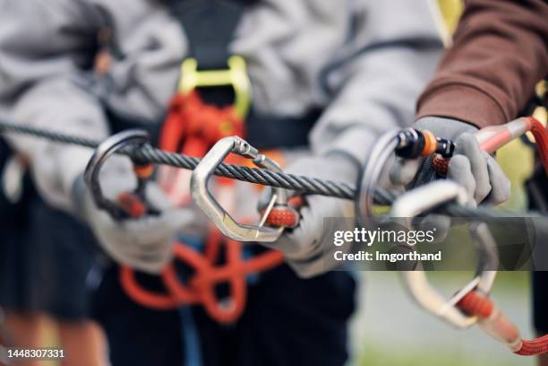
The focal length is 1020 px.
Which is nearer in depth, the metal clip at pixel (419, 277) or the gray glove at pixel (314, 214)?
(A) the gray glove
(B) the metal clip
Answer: B
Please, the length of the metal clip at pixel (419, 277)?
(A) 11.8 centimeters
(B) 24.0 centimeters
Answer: A
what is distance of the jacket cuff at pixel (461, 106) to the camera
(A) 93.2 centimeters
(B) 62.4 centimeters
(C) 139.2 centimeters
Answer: A
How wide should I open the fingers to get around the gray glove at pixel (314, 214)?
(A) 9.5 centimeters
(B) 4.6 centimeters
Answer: A
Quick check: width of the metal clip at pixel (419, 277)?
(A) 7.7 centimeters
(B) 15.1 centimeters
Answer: A
